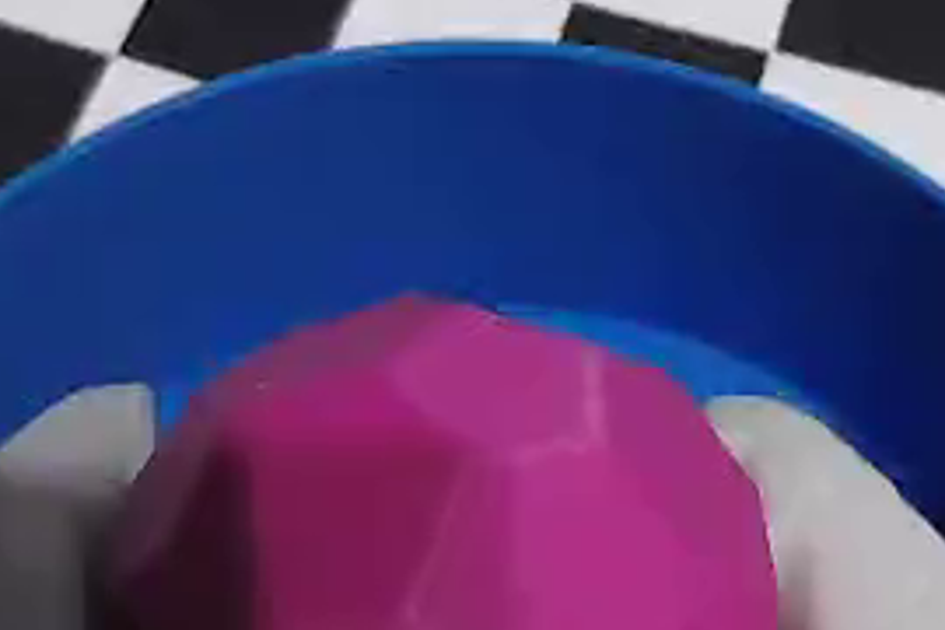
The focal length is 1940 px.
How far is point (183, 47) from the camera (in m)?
0.185
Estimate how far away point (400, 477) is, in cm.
8.5
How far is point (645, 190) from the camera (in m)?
0.150
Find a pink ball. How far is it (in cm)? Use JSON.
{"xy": [442, 572], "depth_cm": 8.3}
